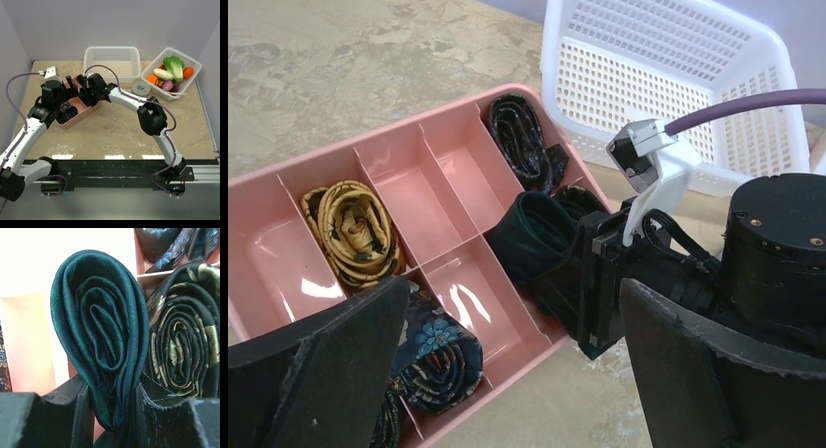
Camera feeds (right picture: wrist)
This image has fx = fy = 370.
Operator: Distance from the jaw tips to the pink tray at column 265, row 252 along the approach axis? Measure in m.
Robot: 0.120m
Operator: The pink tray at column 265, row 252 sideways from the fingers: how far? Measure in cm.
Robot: 23.1cm left
